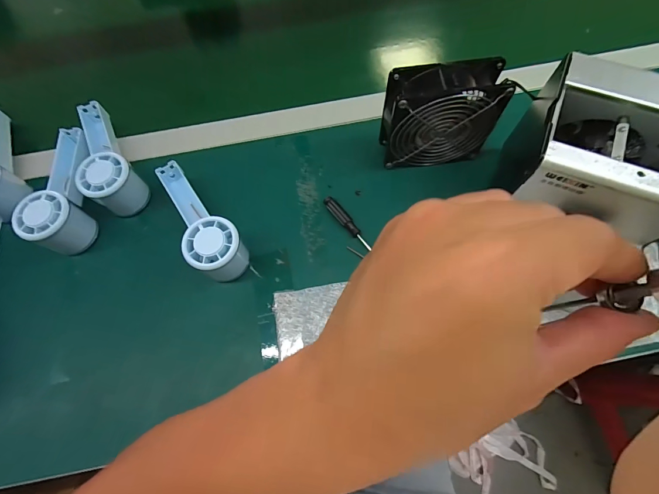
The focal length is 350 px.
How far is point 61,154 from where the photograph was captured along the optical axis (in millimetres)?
407

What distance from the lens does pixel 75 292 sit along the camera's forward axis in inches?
16.18

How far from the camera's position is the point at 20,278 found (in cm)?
41.2

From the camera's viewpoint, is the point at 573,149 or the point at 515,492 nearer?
the point at 573,149

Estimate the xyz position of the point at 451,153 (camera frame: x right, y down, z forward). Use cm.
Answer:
(14.6, -11.2, 41.5)

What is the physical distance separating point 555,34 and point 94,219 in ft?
5.801

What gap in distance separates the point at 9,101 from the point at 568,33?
193.0 cm

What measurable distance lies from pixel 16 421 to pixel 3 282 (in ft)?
0.522

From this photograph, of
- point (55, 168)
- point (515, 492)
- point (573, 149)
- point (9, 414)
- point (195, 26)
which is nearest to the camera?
point (573, 149)

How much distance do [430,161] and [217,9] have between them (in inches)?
44.77

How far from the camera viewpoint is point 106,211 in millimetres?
423

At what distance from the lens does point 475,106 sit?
35.2 cm

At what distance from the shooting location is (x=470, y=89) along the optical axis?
13.47 inches

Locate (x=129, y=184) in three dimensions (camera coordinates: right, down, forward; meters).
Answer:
(-0.227, -0.072, 0.395)

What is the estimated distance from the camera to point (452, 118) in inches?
14.46

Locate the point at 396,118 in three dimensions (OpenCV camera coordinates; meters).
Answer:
(0.068, -0.131, 0.354)

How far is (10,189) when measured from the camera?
0.409 m

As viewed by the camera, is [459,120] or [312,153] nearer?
[459,120]

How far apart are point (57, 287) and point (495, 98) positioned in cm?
52.6

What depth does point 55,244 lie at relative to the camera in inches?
14.89

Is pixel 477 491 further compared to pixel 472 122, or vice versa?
pixel 477 491

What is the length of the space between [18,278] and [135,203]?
0.163 meters

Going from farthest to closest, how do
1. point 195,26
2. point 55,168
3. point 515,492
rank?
point 195,26, point 515,492, point 55,168
